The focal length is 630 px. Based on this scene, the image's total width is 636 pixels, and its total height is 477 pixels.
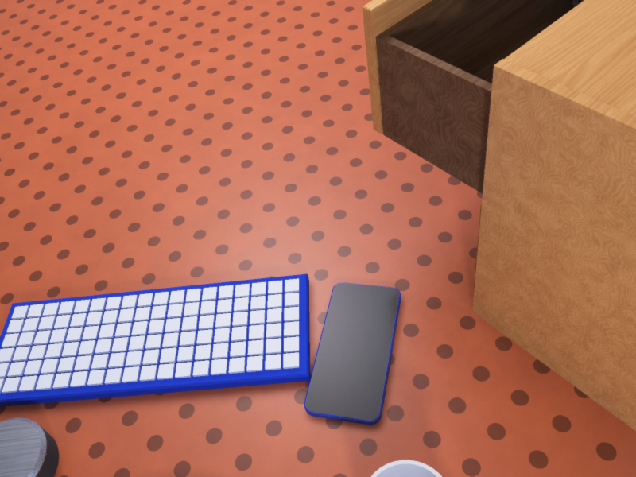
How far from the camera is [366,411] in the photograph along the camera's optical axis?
1.988 ft

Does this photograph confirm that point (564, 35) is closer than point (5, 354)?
Yes

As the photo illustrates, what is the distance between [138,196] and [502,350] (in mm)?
516

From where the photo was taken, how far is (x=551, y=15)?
71.4 centimetres

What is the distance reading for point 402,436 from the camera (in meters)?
0.593

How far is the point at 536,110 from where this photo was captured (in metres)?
0.431

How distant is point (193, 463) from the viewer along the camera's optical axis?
1.984 feet

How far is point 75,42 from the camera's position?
3.784 feet

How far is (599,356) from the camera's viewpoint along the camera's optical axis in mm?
543

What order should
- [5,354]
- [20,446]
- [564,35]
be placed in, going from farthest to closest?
1. [5,354]
2. [20,446]
3. [564,35]

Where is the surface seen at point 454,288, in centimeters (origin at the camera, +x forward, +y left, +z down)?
(69.2, -15.0, 5.6)

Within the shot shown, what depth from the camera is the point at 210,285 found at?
2.380 ft

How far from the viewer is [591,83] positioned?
411 millimetres

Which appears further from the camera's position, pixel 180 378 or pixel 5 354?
pixel 5 354

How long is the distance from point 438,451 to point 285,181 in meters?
0.408

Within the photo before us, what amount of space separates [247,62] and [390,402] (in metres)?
0.643

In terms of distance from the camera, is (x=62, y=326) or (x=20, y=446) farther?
(x=62, y=326)

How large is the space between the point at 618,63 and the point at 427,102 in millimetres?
165

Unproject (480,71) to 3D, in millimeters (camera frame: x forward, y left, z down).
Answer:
(672, -174, -179)

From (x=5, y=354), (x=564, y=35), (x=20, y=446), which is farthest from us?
(x=5, y=354)

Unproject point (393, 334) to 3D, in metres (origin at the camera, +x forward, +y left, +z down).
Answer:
(0.657, -0.079, 0.100)

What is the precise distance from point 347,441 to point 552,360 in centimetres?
21.3

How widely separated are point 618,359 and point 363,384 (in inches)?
9.18
